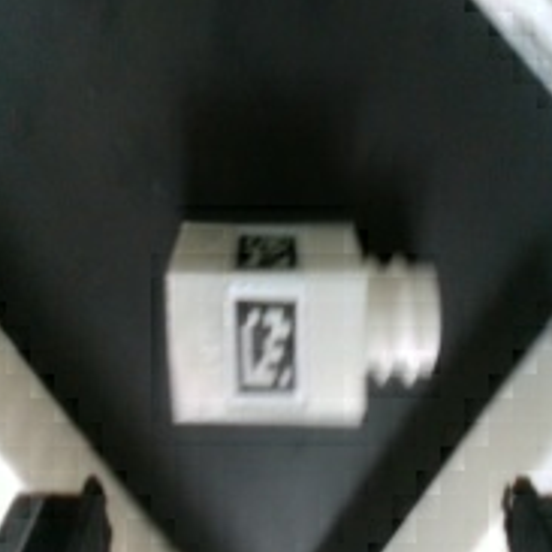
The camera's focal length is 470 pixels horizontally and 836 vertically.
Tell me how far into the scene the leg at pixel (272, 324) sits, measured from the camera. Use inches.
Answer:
~6.1 inches
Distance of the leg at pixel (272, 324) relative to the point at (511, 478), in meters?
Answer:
~0.093 meters
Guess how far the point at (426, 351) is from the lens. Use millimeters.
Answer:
~161 millimeters
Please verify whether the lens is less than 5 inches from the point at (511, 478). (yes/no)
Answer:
no
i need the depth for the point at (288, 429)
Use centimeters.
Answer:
~19.3 centimeters
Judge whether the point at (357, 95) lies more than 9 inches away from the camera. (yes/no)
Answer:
no
